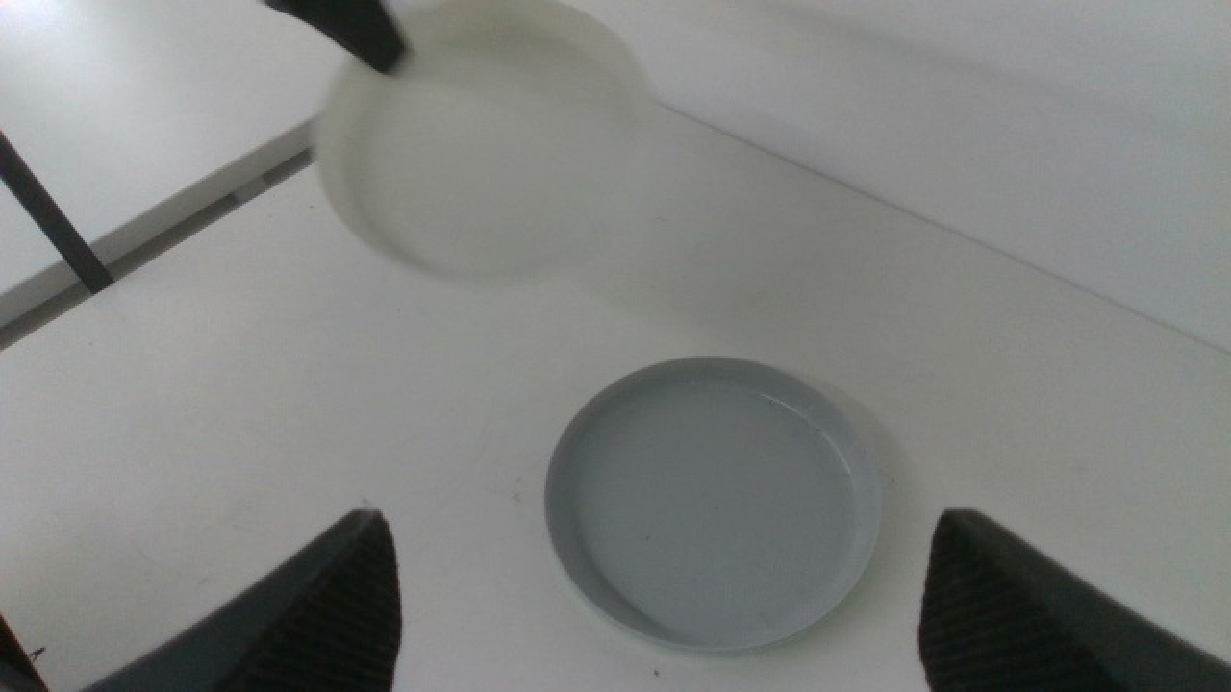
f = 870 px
Question: Would you mind estimating how wide the grey bowl @ (712, 504) is? In cm, please.
Answer: 18

Question: distance from the white bowl @ (481, 133) to the grey bowl @ (712, 504)? In cm, please.
Answer: 25

Question: At what distance from the camera does the white bowl @ (481, 133) appear? In cm, please.
Answer: 49

Question: whats closer to the camera the grey bowl @ (712, 504) or the dark slanted bar @ (47, 212)
Answer: grey bowl

